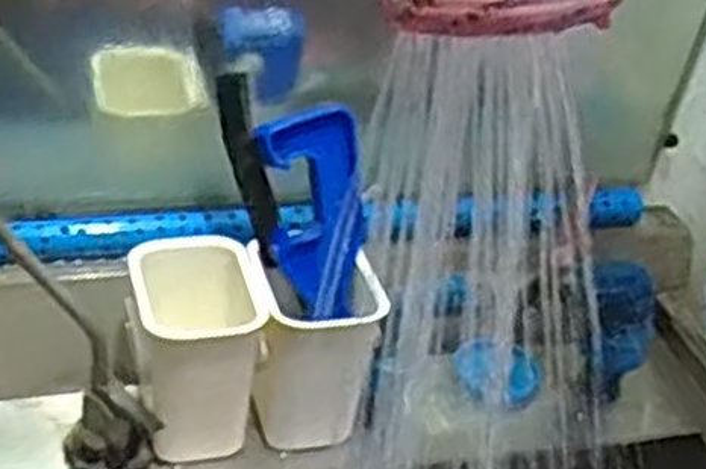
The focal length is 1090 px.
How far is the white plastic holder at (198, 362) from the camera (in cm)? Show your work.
Endpoints: (187, 237), (215, 459)
Physical size ≈ 13.7 cm
Apparent size = sqrt((215 - 187)^2 + (459 - 237)^2) = 224 px
Distance = focal length * physical size / apparent size = 1090 * 13.7 / 224 = 66.7 cm
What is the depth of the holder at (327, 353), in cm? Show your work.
Endpoints: (278, 271), (278, 451)
Physical size ≈ 11.3 cm
Apparent size = 451 - 271 = 180 px
Distance = focal length * physical size / apparent size = 1090 * 11.3 / 180 = 68.4 cm
